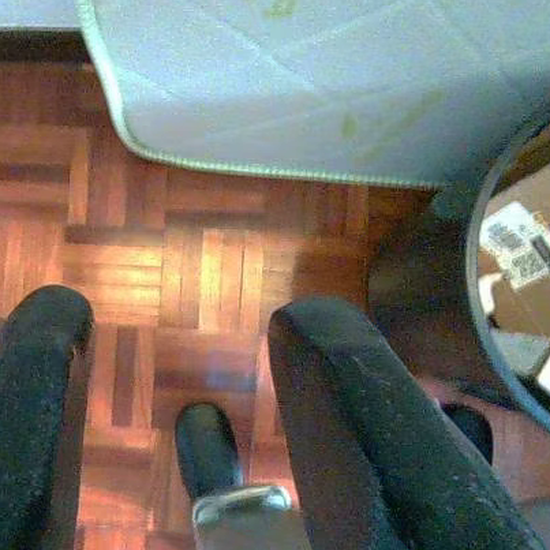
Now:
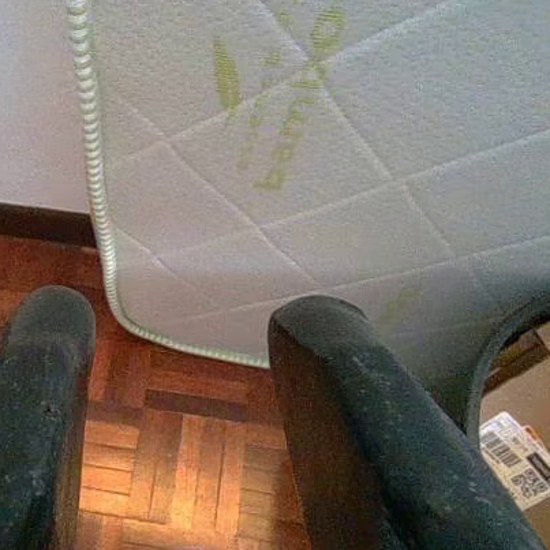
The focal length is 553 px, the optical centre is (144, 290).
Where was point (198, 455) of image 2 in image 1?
[220, 266]
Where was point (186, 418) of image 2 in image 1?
[206, 232]
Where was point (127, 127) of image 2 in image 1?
out of view
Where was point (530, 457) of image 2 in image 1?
[533, 240]
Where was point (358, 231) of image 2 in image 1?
[376, 46]
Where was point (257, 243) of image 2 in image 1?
[268, 68]
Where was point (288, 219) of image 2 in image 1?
[300, 42]
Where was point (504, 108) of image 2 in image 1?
out of view
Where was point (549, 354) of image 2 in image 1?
out of view
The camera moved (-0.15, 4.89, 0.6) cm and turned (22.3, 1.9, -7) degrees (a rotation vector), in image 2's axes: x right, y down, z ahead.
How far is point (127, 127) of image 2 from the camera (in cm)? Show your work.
Match in image 1: out of view, so can't triangulate
Depth by eye ≈ 34.0 cm
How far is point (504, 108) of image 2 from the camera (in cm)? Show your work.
Match in image 1: out of view, so can't triangulate
Depth by eye ≈ 28.2 cm
